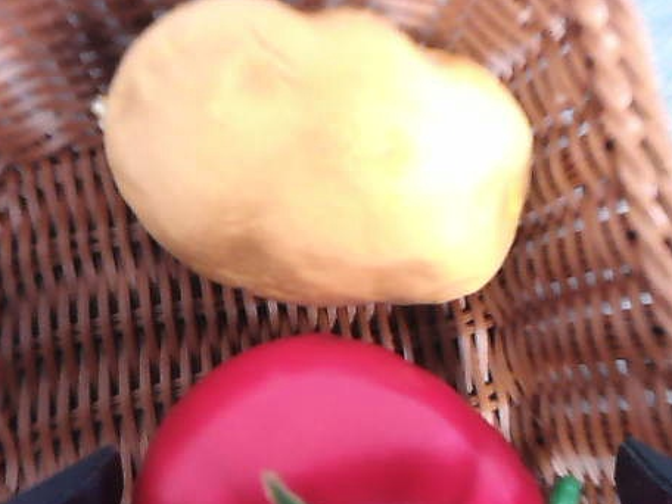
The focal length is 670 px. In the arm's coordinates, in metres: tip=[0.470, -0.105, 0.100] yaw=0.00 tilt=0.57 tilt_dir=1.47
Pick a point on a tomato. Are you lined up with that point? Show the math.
Tomato: at (339, 500)
Going straight down, the gripper lands at: (377, 462)
Gap right in the picture ≈ -0.007 m
Gap up in the picture ≈ -0.006 m
Picture right, in the arm's axes = (cos(yaw), sin(yaw)) = (cos(0.00), sin(0.00)) = (1.000, 0.000)
Picture up, in the arm's axes = (-sin(yaw), cos(yaw)) = (0.000, 1.000)
Move = gap right × picture right + gap up × picture up = -0.007 × (1.000, 0.000) + (-0.006) × (0.000, 1.000) = (-0.007, -0.006) m
New position = tip + move = (0.470, -0.105) + (-0.007, -0.006) = (0.463, -0.111) m
Distance to move = √((-0.007)² + (-0.006)²) = 0.009 m
Lined up (within 0.02 m)? 0.009 < 0.02, so yes
